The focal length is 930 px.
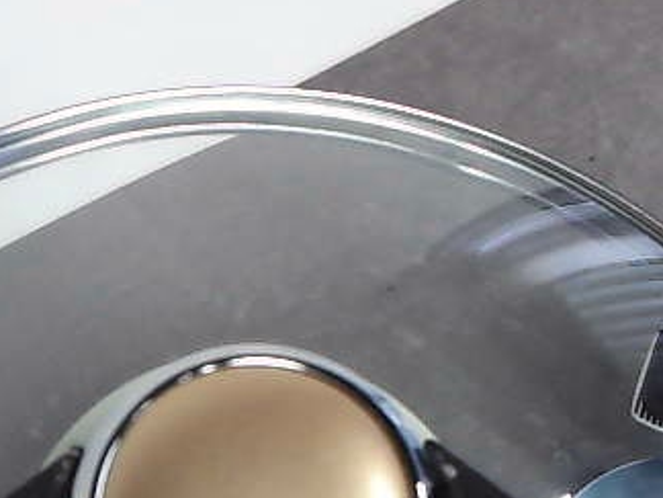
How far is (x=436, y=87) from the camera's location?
954mm

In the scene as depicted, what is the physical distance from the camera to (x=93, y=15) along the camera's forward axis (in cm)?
77.0

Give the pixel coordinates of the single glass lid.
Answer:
(199, 267)

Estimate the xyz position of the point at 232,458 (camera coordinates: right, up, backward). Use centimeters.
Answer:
(-1.1, -2.4, -10.5)

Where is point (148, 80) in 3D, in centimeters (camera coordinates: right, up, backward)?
(-16.7, 15.3, -84.2)

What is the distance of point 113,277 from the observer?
0.651 m

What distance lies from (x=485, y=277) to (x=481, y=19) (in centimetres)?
85.6

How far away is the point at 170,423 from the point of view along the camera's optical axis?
107mm

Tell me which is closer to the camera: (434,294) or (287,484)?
(287,484)

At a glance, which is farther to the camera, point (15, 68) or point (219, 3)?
point (219, 3)

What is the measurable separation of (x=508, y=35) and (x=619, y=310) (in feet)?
2.758

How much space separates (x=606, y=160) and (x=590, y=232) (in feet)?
2.201

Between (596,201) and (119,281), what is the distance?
0.493 metres

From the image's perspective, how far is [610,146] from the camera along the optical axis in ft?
2.821

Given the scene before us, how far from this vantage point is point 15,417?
1.887 feet

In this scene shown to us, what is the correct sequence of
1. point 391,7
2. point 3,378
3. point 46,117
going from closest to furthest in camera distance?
point 46,117 < point 3,378 < point 391,7

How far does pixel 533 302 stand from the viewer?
227 mm

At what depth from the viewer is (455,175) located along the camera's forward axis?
0.210 metres
